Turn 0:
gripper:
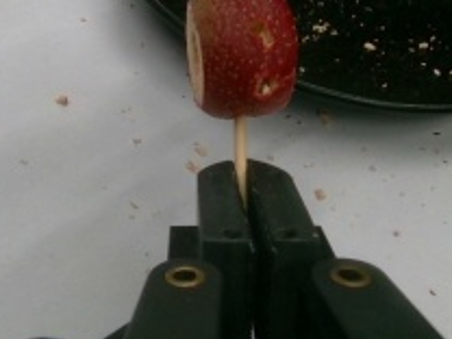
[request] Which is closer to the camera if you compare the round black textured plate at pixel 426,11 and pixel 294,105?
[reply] pixel 294,105
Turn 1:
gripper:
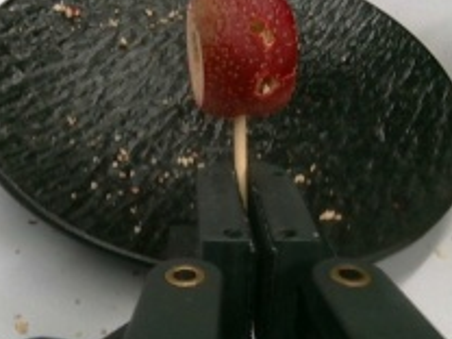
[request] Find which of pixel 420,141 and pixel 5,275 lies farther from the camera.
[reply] pixel 420,141
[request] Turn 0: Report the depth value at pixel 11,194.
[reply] 0.142 metres
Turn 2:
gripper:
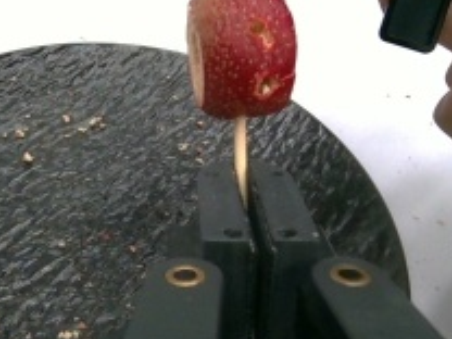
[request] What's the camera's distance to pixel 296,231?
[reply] 0.079 metres
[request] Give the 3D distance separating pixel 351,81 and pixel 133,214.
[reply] 0.189 metres
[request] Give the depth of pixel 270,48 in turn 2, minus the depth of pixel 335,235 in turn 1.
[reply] -0.064 metres
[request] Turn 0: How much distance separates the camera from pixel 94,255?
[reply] 0.135 metres
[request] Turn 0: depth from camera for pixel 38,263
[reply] 0.131 metres
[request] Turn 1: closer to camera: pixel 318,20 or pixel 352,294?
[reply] pixel 352,294
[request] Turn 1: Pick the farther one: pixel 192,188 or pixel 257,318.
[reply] pixel 192,188
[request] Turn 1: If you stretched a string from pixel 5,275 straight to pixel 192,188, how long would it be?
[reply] 0.069 metres
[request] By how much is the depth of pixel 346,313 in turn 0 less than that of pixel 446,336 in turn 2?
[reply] 0.129 metres
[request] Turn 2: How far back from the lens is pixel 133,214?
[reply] 0.185 metres
